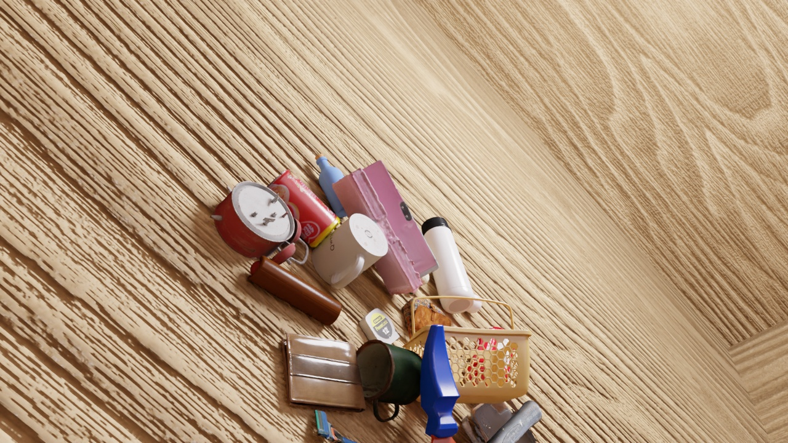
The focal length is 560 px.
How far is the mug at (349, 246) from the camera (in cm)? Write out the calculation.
Edges: (318, 274), (379, 226)
Real span across the view ~ 12.6 cm
Span in the image = sqrt((379 - 318)**2 + (274 - 226)**2) = 78 px
Depth = focal length * real span / span in the image = 560 * 12.6 / 78 = 90.5 cm
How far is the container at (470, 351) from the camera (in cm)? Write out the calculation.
Edges: (405, 347), (529, 347)
Real span across the view ~ 20.2 cm
Span in the image = 529 - 405 = 124 px
Depth = focal length * real span / span in the image = 560 * 20.2 / 124 = 91.2 cm
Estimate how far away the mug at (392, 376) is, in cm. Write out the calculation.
Edges: (380, 340), (380, 421)
Real span across the view ~ 11.8 cm
Span in the image = 421 - 340 = 81 px
Depth = focal length * real span / span in the image = 560 * 11.8 / 81 = 81.6 cm
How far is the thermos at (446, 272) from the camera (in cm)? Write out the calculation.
Edges: (434, 217), (461, 313)
Real span across the view ~ 21.3 cm
Span in the image = sqrt((461 - 434)**2 + (313 - 217)**2) = 100 px
Depth = focal length * real span / span in the image = 560 * 21.3 / 100 = 119.3 cm
